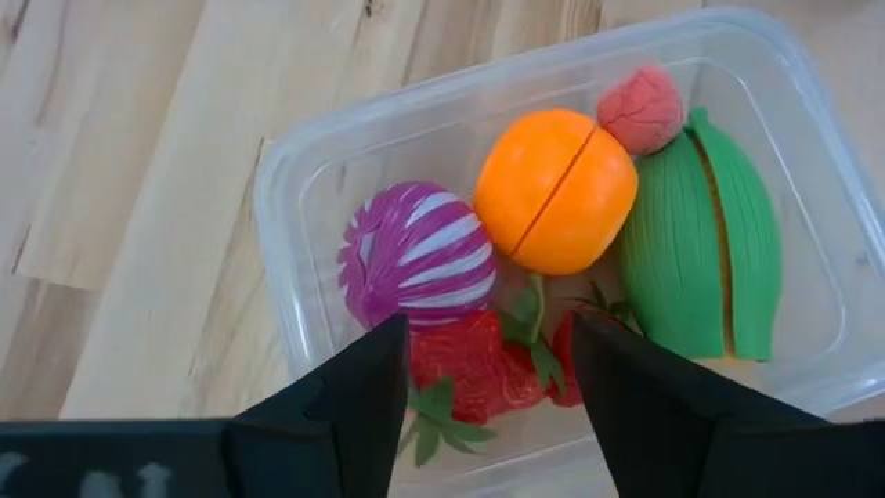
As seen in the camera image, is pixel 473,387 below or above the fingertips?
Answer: below
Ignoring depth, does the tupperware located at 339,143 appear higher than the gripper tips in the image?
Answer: yes
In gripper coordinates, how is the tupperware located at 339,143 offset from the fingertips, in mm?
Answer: left: 43, then up: 40, then forward: 44
